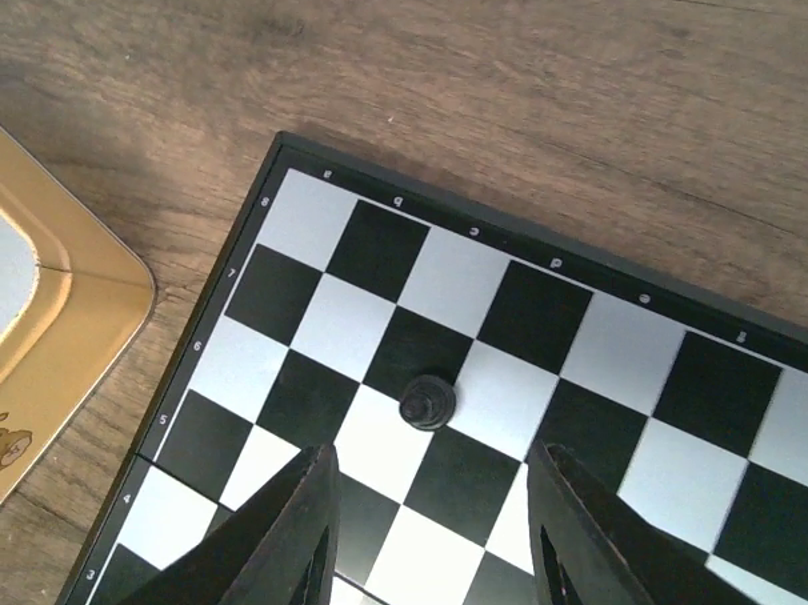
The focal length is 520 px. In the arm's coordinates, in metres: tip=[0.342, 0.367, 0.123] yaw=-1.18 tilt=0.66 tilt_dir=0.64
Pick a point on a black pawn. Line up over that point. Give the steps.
Black pawn: pixel (428, 403)
Spot straight below the gripper: (478, 437)
Offset right in the image ≈ -0.017 m
Offset up in the image ≈ 0.011 m
Image right, in the arm's axes = (cos(yaw), sin(yaw)) = (cos(-1.18), sin(-1.18)) = (0.381, -0.925)
Image up, in the arm's axes = (-sin(yaw), cos(yaw)) = (0.925, 0.381)
Move = offset right × image right + offset up × image up = -0.017 × (0.381, -0.925) + 0.011 × (0.925, 0.381) = (0.004, 0.020) m
Goal = tip + move = (0.342, 0.367) + (0.004, 0.020) = (0.346, 0.387) m
Length of the move = √(0.004² + 0.020²) = 0.02040 m
Lined up before moving (within 0.02 m)? 0.02040 ≥ 0.02, so no
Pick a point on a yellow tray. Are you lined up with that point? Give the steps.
Yellow tray: pixel (90, 303)
Spot straight below the gripper: (478, 437)
Offset right in the image ≈ -0.145 m
Offset up in the image ≈ 0.047 m
Image right, in the arm's axes = (cos(yaw), sin(yaw)) = (cos(-1.18), sin(-1.18)) = (0.381, -0.925)
Image up, in the arm's axes = (-sin(yaw), cos(yaw)) = (0.925, 0.381)
Move = offset right × image right + offset up × image up = -0.145 × (0.381, -0.925) + 0.047 × (0.925, 0.381) = (-0.012, 0.152) m
Goal = tip + move = (0.342, 0.367) + (-0.012, 0.152) = (0.330, 0.519) m
Length of the move = √((-0.012)² + 0.152²) = 0.152 m
Lined up (within 0.02 m)? 0.152 ≥ 0.02, so no
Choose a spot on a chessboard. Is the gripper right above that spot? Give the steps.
Chessboard: pixel (360, 281)
Spot straight below the gripper: (478, 437)
Offset right in the image ≈ -0.044 m
Offset up in the image ≈ 0.056 m
Image right, in the arm's axes = (cos(yaw), sin(yaw)) = (cos(-1.18), sin(-1.18)) = (0.381, -0.925)
Image up, in the arm's axes = (-sin(yaw), cos(yaw)) = (0.925, 0.381)
Move = offset right × image right + offset up × image up = -0.044 × (0.381, -0.925) + 0.056 × (0.925, 0.381) = (0.035, 0.062) m
Goal = tip + move = (0.342, 0.367) + (0.035, 0.062) = (0.377, 0.429) m
Length of the move = √(0.035² + 0.062²) = 0.071 m
Lined up (within 0.02 m)? 0.071 ≥ 0.02, so no
